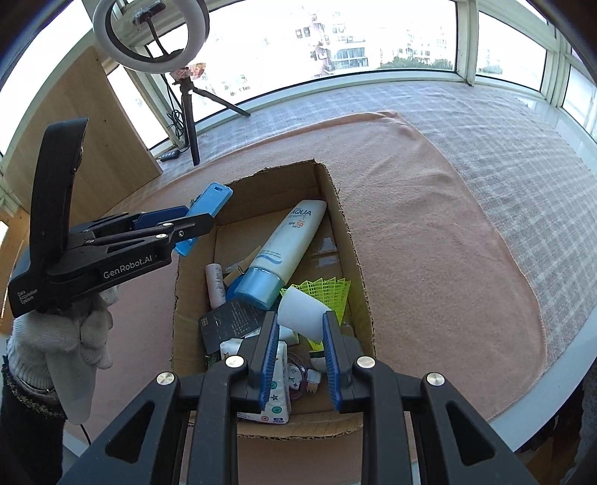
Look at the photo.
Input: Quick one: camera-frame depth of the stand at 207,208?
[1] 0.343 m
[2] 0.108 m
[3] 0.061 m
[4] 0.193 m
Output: [4]
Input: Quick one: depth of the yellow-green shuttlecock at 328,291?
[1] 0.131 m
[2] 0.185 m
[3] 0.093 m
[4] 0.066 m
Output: [2]
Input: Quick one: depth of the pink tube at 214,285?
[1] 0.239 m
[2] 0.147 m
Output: [1]
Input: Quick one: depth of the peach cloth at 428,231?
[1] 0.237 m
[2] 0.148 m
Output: [1]
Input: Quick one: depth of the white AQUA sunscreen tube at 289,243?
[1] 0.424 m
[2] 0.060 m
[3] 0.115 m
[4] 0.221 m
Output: [4]
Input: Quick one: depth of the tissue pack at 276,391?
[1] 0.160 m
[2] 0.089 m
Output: [1]
